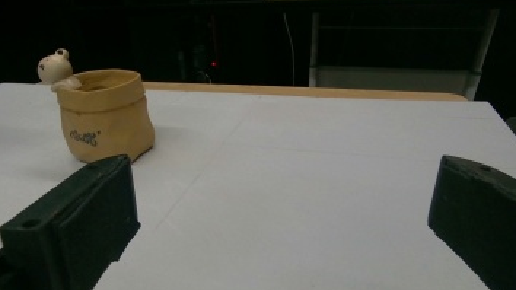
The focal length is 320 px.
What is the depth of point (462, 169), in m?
0.079
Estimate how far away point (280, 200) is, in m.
0.249
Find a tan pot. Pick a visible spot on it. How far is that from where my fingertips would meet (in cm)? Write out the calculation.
Where the fingertips would meet: pixel (280, 177), depth: about 11.2 cm
Tan pot: pixel (107, 127), depth: about 28.3 cm
Ahead = object depth - fingertip depth = 28.3 - 11.2 = 17.1 cm
Right of the fingertips: about -14.2 cm
Down from the fingertips: about -3.4 cm
Straight-line distance = sqrt(ahead^2 + right^2 + down^2) = sqrt(17.1^2 + (-14.2)^2 + (-3.4)^2) = 22.5 cm
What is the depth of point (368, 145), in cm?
31.8
